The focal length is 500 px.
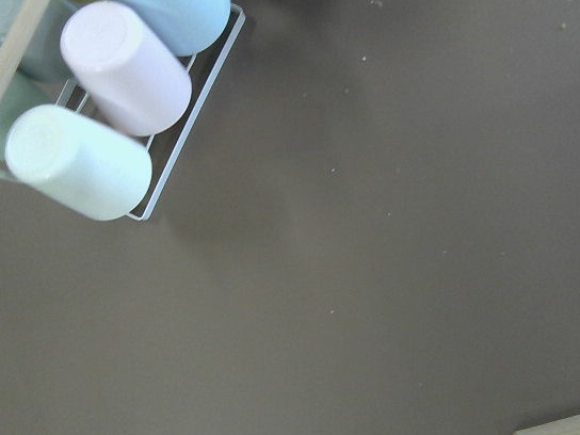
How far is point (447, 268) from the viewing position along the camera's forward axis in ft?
1.48

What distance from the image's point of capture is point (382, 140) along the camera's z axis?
0.46 m

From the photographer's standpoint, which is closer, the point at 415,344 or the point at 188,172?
the point at 415,344

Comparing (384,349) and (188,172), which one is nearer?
(384,349)

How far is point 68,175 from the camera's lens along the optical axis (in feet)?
1.08

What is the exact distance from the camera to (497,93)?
17.78 inches

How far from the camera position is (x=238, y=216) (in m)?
0.47

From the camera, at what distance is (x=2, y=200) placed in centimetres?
50.5

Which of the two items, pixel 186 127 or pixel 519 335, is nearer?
pixel 519 335

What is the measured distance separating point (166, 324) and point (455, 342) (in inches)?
10.66

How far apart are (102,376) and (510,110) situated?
1.509 ft

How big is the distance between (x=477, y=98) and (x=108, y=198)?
13.04 inches

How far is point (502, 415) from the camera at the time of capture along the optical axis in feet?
1.44

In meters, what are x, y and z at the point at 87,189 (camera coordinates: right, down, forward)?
(-0.142, -0.020, 0.350)

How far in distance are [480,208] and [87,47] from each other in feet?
1.13

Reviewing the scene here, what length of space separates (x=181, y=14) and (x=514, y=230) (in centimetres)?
33.2

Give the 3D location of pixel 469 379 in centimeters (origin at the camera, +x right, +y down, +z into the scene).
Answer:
(16.1, 14.5, 44.4)

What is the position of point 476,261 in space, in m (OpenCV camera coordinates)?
(0.168, 0.040, 0.448)

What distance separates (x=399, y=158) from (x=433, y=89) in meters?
0.07

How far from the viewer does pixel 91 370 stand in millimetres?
486

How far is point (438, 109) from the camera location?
18.00 inches
